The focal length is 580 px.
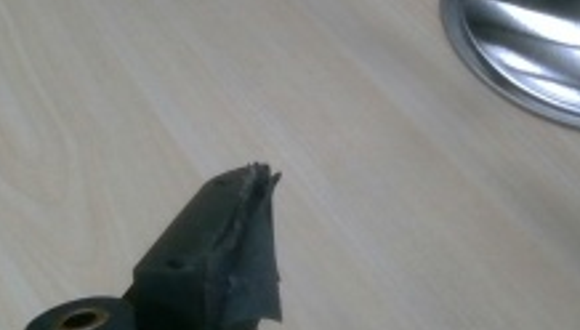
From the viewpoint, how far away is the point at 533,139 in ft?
0.72

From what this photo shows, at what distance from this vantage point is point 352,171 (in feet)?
0.72

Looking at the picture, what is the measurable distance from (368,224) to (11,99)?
0.16 meters

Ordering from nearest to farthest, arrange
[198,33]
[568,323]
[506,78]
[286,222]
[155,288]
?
[155,288] < [568,323] < [286,222] < [506,78] < [198,33]

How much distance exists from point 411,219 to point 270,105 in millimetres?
78

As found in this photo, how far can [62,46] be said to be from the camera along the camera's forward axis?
0.28 m

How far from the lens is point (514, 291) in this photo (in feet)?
0.61

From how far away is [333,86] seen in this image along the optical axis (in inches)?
9.66

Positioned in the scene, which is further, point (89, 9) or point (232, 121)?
point (89, 9)

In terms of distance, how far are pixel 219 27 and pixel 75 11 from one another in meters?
0.07

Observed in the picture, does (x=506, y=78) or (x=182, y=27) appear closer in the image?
(x=506, y=78)

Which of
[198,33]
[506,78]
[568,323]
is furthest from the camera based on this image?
[198,33]

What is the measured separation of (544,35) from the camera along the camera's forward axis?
0.24 meters

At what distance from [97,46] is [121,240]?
102 millimetres

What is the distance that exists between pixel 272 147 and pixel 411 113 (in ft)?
0.19

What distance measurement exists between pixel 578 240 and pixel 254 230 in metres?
0.15

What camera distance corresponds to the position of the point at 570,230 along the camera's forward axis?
195mm

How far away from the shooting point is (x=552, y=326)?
177 mm

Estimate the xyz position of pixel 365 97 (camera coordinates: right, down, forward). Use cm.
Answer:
(3.2, -2.8, 24.0)

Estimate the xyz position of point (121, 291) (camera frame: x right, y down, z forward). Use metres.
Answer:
(-0.055, 0.042, 0.204)

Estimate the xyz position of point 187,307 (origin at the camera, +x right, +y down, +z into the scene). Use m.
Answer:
(-0.012, 0.017, 0.071)

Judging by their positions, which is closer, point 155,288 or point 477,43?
point 155,288

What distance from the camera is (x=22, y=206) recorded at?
229 millimetres
